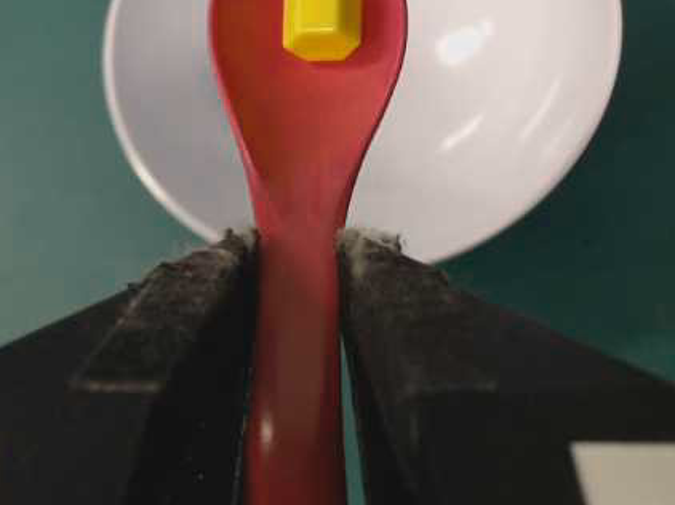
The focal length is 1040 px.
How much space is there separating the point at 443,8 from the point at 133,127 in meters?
0.114

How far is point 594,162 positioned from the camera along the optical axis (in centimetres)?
34.5

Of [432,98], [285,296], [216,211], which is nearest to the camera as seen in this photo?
[285,296]

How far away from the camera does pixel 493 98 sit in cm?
33.3

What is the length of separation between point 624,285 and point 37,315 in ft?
0.647

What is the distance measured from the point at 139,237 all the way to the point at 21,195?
4.8cm

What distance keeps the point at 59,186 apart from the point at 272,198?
22.2cm

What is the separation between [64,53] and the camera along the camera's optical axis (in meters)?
0.385

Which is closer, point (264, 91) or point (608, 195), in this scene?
point (264, 91)

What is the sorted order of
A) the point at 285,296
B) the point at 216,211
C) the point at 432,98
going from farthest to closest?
the point at 432,98, the point at 216,211, the point at 285,296

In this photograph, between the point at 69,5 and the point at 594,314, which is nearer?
the point at 594,314

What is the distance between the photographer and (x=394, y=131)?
1.126ft

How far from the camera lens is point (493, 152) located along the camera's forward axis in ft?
1.057

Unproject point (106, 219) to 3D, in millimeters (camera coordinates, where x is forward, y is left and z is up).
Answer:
(365, 82, 12)

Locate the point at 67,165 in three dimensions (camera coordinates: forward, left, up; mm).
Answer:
(373, 97, 31)

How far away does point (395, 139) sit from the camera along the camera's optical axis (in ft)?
1.125

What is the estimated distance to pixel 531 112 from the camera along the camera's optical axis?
1.032ft

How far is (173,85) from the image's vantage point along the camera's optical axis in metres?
0.322

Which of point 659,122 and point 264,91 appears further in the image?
point 659,122

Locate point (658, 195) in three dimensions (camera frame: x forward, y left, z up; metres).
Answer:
(0.339, -0.104, 0.018)

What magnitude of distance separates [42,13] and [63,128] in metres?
0.049

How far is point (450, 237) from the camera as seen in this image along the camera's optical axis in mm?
291

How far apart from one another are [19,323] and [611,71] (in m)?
0.213
